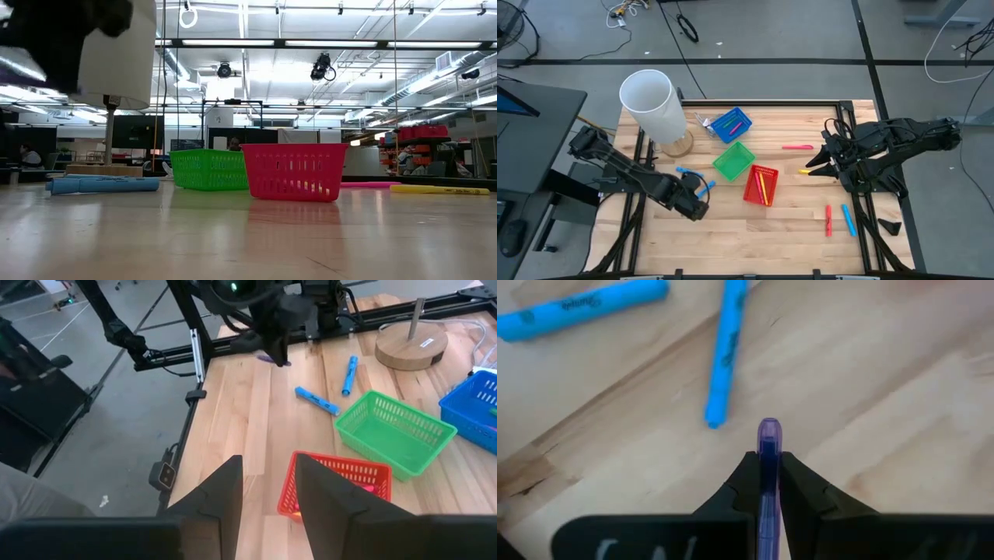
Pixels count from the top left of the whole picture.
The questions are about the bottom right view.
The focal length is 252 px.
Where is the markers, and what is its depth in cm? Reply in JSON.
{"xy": [727, 350], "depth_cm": 18.7}
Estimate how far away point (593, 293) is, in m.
0.173
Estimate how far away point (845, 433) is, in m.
0.228
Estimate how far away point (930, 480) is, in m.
0.245
